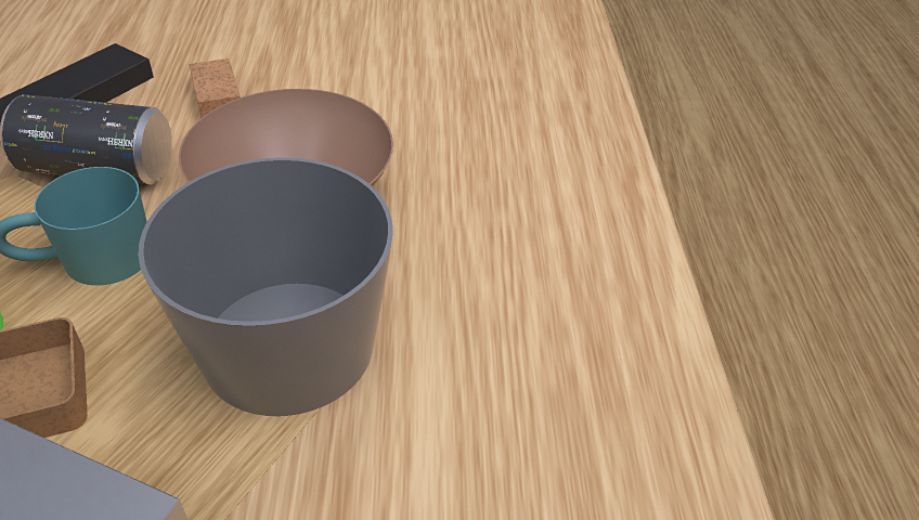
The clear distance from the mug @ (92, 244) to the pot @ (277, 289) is 2.8 inches.
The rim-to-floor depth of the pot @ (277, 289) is 4.1 inches.
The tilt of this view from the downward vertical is 46 degrees.
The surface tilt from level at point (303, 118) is 50 degrees.
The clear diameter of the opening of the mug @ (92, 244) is 2.8 inches.
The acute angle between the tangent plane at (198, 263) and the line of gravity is 9 degrees.
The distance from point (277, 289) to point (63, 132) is 9.1 inches.
